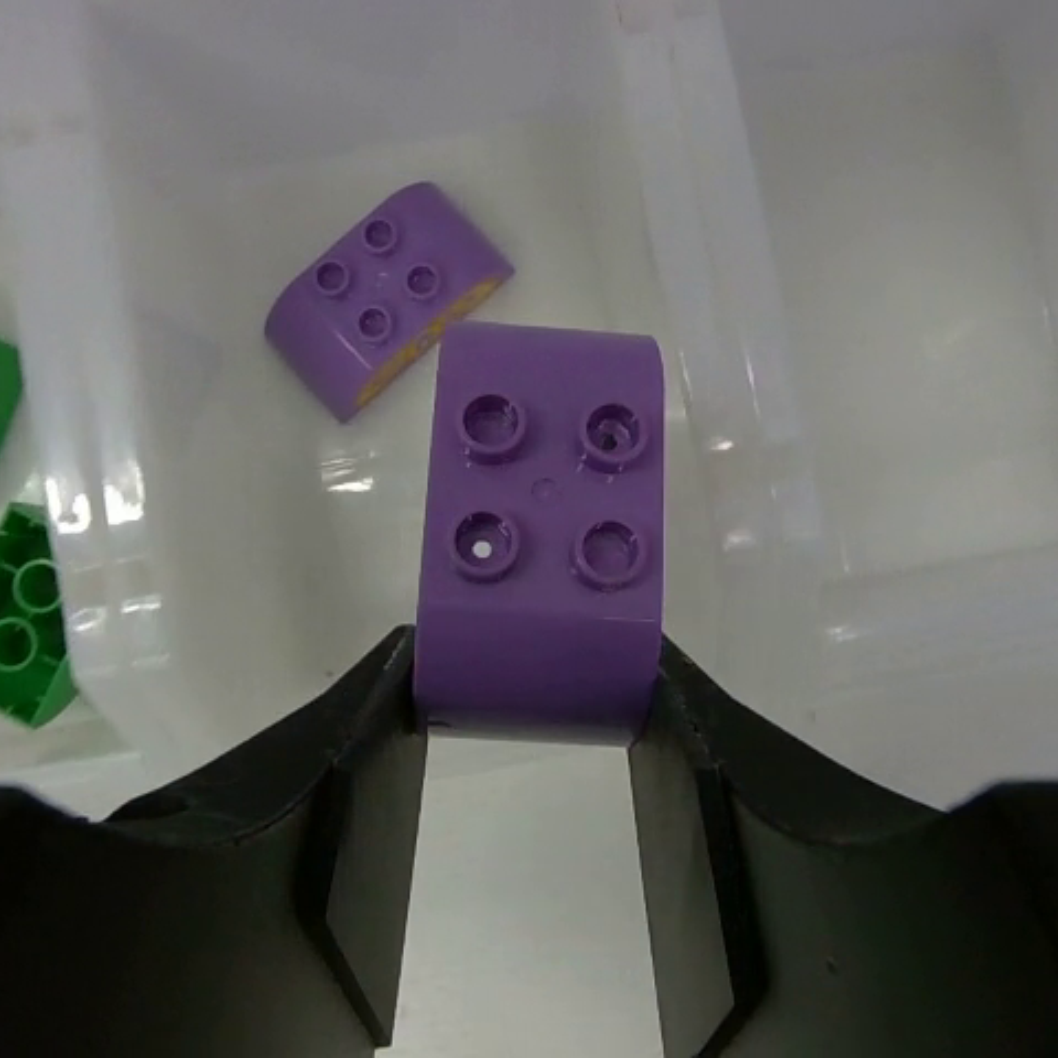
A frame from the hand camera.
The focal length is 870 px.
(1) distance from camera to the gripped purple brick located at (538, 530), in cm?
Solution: 11.9
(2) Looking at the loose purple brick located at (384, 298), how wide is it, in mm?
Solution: 35
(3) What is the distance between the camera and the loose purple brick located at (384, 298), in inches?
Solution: 8.6
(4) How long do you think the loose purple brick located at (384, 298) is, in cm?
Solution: 6.0
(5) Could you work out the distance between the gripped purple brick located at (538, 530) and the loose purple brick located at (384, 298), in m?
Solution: 0.120
